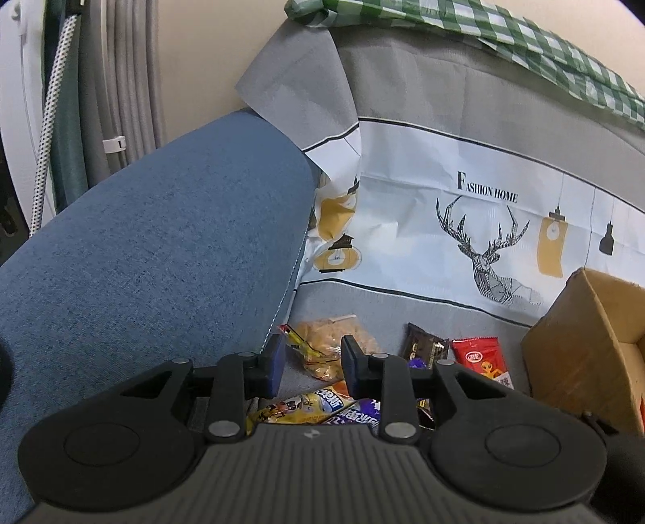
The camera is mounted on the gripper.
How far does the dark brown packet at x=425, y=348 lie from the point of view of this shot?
28.3 cm

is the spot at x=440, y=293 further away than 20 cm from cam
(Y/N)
Y

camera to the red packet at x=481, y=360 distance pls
28.1 cm

